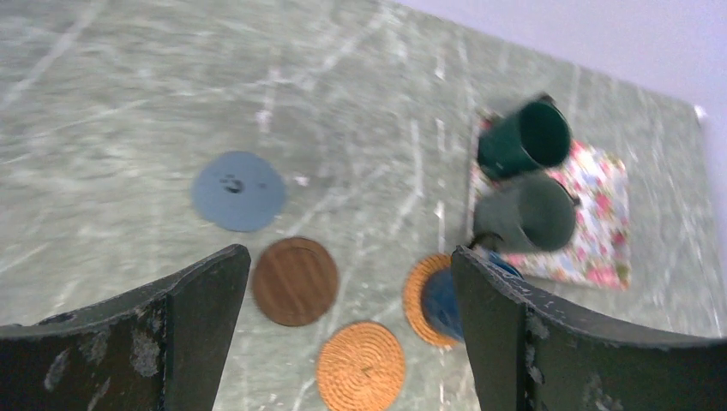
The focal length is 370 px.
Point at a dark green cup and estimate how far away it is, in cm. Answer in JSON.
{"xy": [541, 147], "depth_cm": 47.8}
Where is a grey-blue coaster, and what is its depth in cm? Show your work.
Location: (238, 187)
Opposite edges: (201, 171), (278, 213)
Apparent size = √((278 − 201)² + (213 − 171)²) = 88 px
True size ≈ 8.7 cm
Depth = focal length × true size / apparent size = 370 × 8.7 / 88 = 36.6 cm
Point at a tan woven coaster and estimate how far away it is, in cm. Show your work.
Location: (359, 372)
Opposite edges: (317, 366), (405, 366)
Apparent size = 405 − 317 = 88 px
True size ≈ 9.8 cm
Depth = focal length × true size / apparent size = 370 × 9.8 / 88 = 41.2 cm
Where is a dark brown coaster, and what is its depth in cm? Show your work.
Location: (296, 273)
Opposite edges: (295, 237), (295, 325)
Apparent size = 325 − 237 = 88 px
True size ≈ 8.9 cm
Depth = focal length × true size / apparent size = 370 × 8.9 / 88 = 37.4 cm
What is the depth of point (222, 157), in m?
0.381
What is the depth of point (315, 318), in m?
0.381
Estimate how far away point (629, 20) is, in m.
0.535
